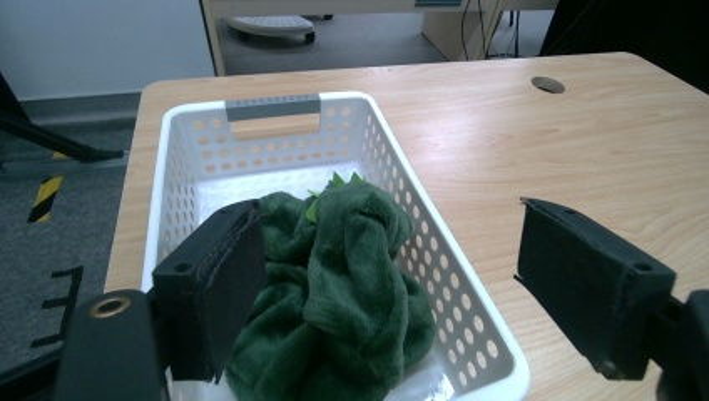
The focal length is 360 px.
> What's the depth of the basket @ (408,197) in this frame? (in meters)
About 0.258 meters.
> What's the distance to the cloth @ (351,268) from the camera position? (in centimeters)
It's 18.7 centimeters away.
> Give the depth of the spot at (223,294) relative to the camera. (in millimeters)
Maybe 73 millimeters.
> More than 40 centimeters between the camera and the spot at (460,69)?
Yes
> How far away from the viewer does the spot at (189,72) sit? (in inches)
The spot at (189,72) sits about 51.9 inches away.
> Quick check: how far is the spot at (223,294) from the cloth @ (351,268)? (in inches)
4.6 inches or so.
